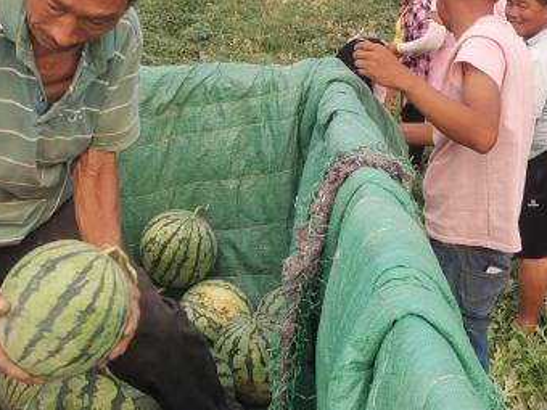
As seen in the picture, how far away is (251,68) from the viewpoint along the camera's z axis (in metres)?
3.99

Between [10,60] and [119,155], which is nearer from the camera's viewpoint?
[10,60]

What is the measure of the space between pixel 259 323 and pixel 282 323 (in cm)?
39

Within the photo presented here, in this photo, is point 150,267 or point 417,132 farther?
point 417,132

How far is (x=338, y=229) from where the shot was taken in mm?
2660

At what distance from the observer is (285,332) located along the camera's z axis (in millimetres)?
2858

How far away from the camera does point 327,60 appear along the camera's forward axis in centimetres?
389

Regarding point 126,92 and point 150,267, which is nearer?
point 126,92

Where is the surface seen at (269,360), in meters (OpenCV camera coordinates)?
(-0.02, 0.58, 3.10)

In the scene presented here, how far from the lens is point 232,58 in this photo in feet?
28.7

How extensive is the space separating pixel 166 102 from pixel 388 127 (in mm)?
1090

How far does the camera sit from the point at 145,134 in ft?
12.8

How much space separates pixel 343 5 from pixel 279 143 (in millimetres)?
8775

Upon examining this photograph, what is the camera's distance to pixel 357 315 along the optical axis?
2.00 m

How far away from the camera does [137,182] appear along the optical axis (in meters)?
3.95

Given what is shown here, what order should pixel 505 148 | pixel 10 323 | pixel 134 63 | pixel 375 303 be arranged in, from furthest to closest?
1. pixel 505 148
2. pixel 134 63
3. pixel 10 323
4. pixel 375 303

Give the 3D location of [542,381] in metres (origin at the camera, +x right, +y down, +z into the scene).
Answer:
(1.26, 0.82, 3.86)

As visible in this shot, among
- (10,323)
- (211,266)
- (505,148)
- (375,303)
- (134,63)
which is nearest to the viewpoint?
(375,303)

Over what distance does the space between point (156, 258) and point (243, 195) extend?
578 millimetres

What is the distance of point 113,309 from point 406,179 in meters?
1.12

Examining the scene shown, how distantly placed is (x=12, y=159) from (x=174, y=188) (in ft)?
5.28

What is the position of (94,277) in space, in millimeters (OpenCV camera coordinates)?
(-486, 192, 2193)

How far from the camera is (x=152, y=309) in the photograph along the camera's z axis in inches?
99.5
